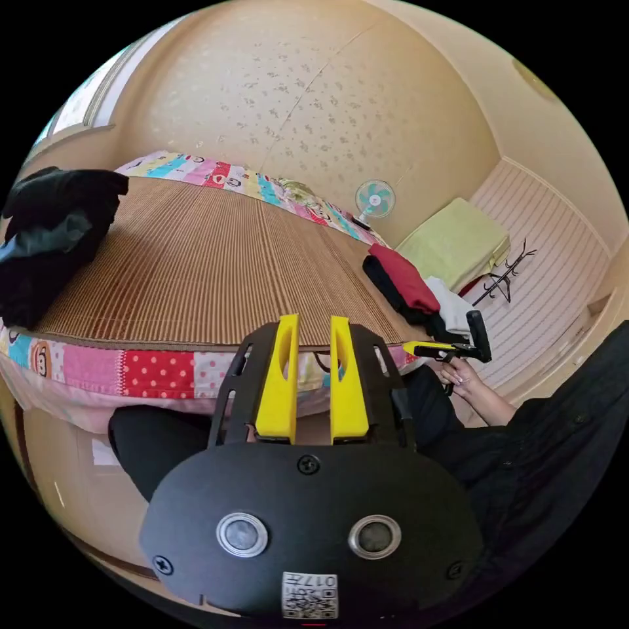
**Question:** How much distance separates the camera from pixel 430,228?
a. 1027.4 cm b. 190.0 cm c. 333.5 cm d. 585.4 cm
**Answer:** b. 190.0 cm

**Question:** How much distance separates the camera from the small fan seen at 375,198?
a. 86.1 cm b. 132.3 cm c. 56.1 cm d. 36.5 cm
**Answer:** b. 132.3 cm

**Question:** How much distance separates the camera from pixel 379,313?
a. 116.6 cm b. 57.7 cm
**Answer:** b. 57.7 cm

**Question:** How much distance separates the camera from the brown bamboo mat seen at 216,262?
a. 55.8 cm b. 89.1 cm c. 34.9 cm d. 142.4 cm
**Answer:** c. 34.9 cm

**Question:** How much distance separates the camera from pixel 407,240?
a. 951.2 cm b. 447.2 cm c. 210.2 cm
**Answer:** c. 210.2 cm

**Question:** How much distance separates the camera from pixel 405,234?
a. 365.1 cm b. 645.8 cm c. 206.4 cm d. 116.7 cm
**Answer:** c. 206.4 cm

